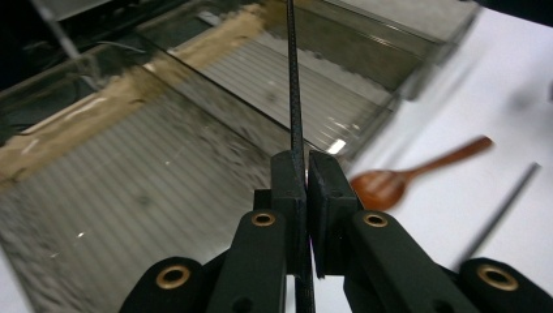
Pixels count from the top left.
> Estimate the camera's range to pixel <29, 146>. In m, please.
0.289 m
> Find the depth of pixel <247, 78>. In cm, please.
36.4 cm
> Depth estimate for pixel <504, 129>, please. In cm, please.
31.0 cm
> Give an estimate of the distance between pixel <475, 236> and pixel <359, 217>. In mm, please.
233 mm
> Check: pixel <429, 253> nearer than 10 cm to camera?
no
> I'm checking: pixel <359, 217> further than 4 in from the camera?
no
